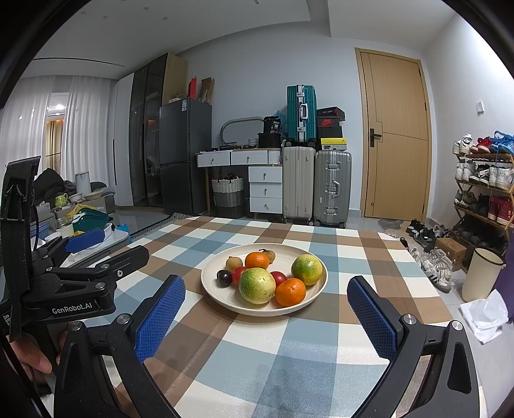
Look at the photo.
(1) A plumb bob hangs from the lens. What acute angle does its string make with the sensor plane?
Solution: 14°.
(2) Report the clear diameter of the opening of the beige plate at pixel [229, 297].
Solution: 18.6 cm.
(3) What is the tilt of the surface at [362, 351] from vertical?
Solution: 90°.
